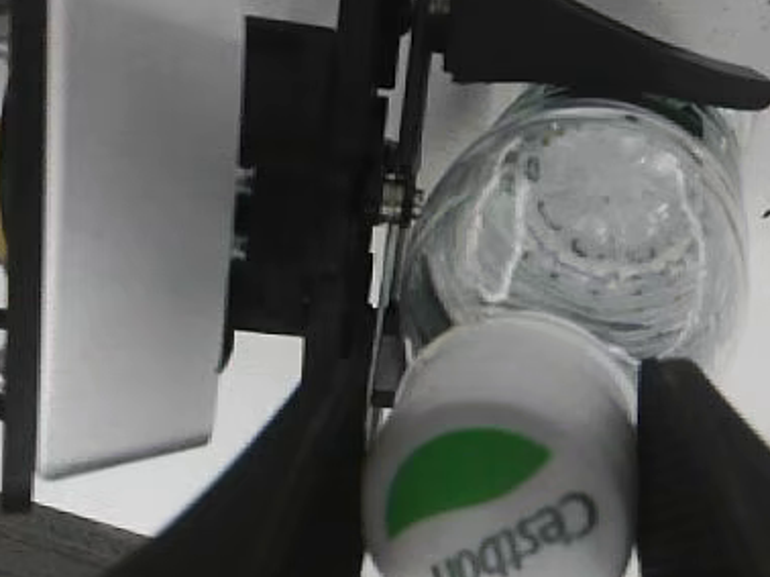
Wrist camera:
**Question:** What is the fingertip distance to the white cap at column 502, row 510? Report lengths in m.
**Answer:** 0.015m away.

